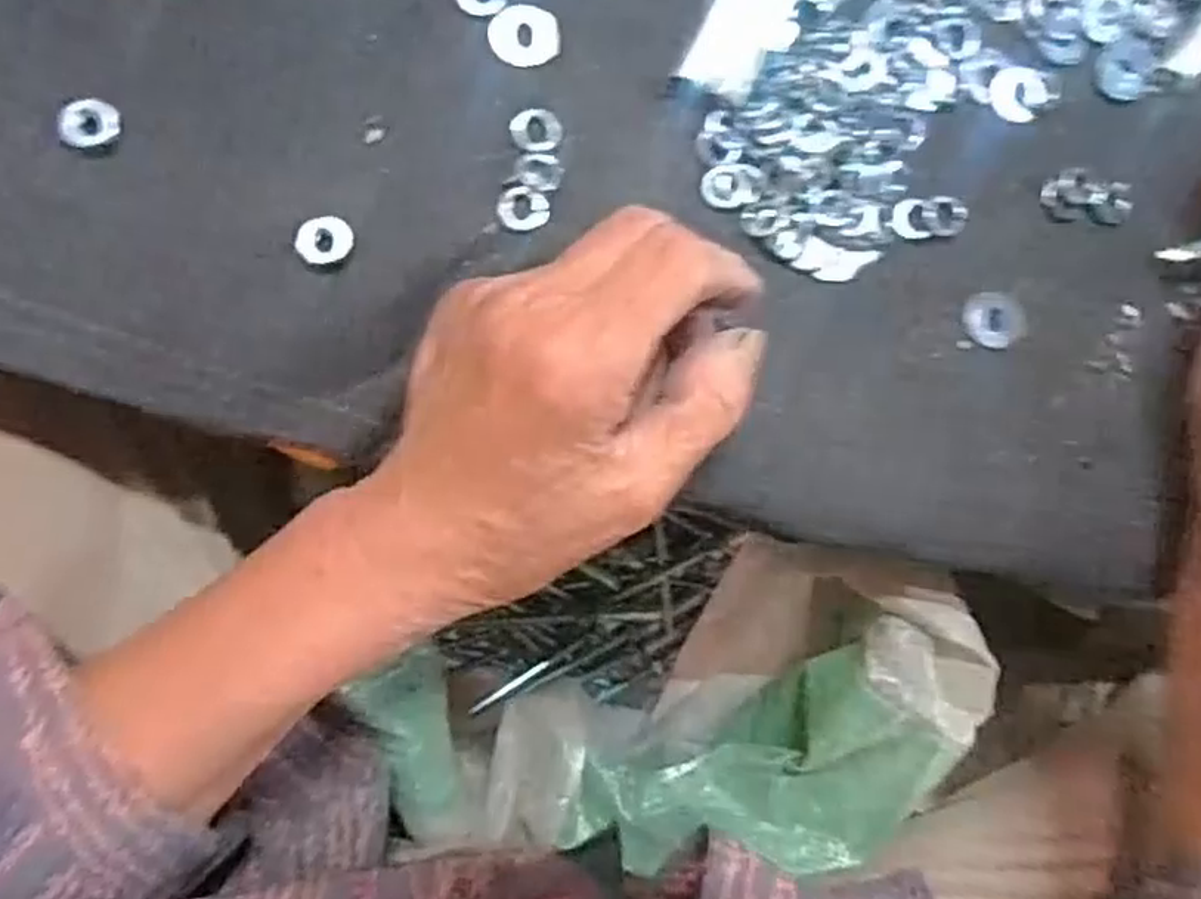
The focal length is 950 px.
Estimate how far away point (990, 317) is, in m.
0.310
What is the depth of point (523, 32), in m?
0.286
